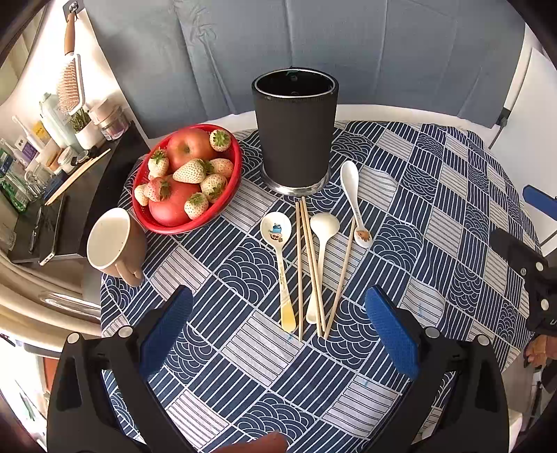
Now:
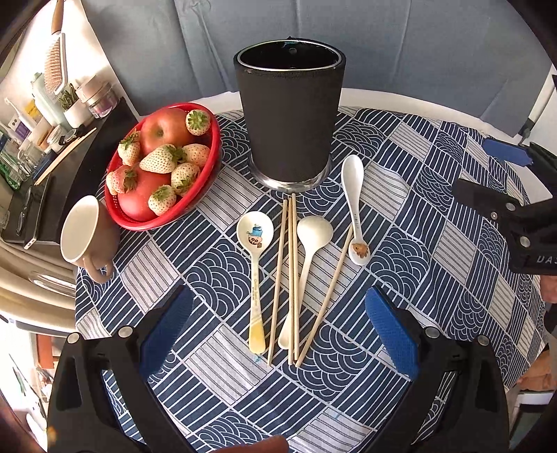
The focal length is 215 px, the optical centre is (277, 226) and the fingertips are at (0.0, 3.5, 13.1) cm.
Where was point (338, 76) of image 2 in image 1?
[334, 99]
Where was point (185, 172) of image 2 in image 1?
[216, 181]
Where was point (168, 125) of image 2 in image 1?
[195, 143]
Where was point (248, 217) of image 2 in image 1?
[268, 218]
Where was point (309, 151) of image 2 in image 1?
[315, 160]
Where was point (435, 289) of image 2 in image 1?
[431, 263]
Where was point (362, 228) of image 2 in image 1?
[362, 218]
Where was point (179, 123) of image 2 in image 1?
[204, 141]
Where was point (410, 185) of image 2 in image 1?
[398, 181]
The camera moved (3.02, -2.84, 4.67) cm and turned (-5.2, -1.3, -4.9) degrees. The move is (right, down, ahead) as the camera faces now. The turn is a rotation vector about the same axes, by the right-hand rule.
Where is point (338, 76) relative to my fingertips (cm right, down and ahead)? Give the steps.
Same point in image 1: (334, 99)
Lens distortion: too large to triangulate
Estimated depth ≈ 14.7 cm
Right of the camera ≈ 5.2 cm
Down from the camera ≈ -13.0 cm
From the fingertips = (right, down, depth) − fingertips = (5.2, -13.0, 14.7) − (0.0, 3.5, 13.1) = (5.2, -16.5, 1.6) cm
Between the fingers? no
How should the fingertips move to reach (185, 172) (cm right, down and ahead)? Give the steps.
Same point in image 1: (216, 181)
Lens distortion: too large to triangulate
Estimated depth ≈ 20.0 cm
Right of the camera ≈ -9.4 cm
Down from the camera ≈ -5.5 cm
From the fingertips = (right, down, depth) − fingertips = (-9.4, -5.5, 20.0) − (0.0, 3.5, 13.1) = (-9.4, -9.0, 6.9) cm
Between the fingers? no
